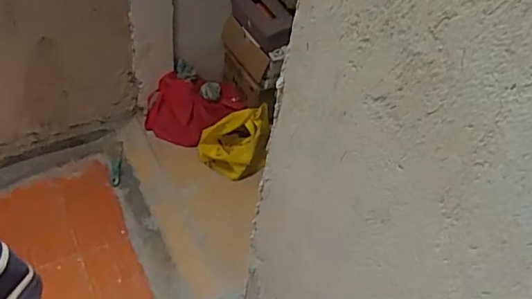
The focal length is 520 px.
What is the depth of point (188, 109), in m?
1.807
